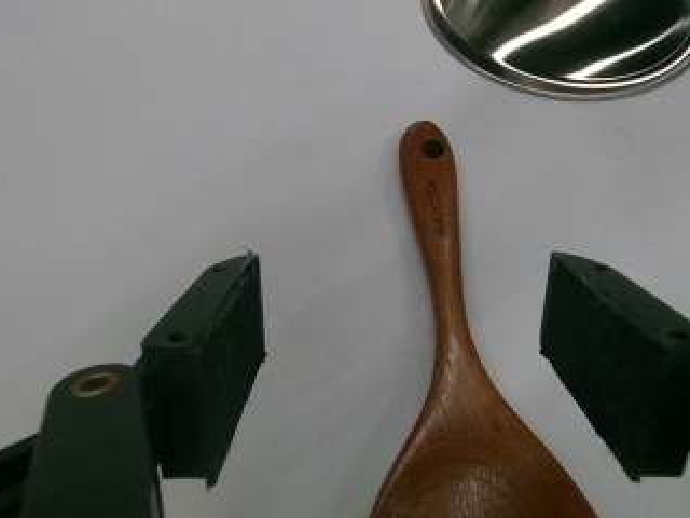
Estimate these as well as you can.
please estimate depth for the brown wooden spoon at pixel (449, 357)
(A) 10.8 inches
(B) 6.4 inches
B
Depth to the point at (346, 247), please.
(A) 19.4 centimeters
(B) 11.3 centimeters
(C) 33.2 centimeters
A
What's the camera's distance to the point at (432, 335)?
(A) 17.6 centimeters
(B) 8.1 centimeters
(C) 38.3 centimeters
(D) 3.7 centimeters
A
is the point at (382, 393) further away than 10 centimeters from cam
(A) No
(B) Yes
B
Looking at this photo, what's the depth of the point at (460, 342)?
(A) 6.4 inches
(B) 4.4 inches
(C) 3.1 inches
A
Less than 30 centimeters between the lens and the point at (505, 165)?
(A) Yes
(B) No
A
